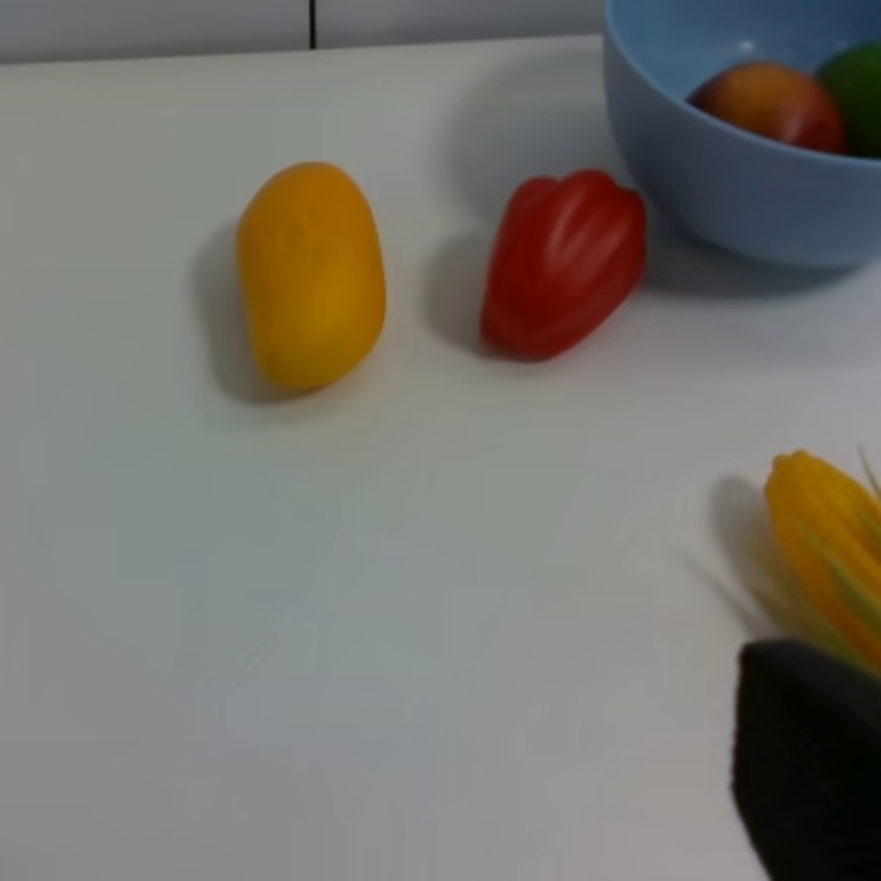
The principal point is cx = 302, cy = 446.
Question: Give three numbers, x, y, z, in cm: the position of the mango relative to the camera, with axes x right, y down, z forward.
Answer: (0.2, -6.0, 39.5)

